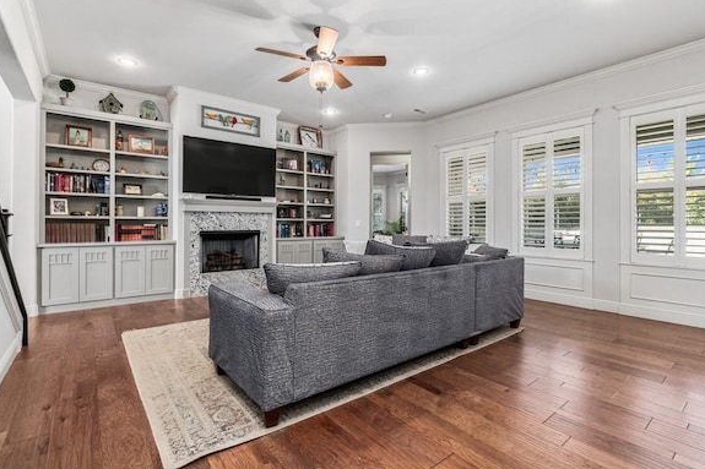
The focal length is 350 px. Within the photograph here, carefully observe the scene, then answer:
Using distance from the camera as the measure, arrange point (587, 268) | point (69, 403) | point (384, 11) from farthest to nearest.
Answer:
point (587, 268) > point (384, 11) > point (69, 403)

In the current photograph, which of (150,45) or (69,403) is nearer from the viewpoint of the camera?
(69,403)

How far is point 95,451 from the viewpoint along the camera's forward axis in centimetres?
171

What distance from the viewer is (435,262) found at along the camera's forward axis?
3.01 m

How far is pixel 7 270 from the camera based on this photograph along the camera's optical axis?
8.62 feet

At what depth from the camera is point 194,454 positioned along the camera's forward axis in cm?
167

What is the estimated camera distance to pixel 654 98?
12.9 feet

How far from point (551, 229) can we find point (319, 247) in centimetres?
389

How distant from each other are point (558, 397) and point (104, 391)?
2.87m

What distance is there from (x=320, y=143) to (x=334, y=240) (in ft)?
6.49

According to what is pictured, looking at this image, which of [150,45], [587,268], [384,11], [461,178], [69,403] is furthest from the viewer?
[461,178]

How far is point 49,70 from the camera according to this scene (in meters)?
4.36

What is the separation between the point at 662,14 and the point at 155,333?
18.3 feet

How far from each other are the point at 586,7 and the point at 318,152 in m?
4.66

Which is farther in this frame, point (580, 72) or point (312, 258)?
point (312, 258)

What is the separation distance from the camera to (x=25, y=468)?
159cm

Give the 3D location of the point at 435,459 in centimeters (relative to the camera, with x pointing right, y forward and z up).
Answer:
(39, 165, -104)

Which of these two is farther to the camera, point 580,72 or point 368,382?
point 580,72

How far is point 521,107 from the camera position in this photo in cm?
515

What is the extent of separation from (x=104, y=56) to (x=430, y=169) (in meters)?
5.00

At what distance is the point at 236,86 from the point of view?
4878mm

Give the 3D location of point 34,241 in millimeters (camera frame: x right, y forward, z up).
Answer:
(-3638, 4130, -80)

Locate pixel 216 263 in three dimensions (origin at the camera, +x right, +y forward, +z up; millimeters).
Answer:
(-2109, 5555, -451)
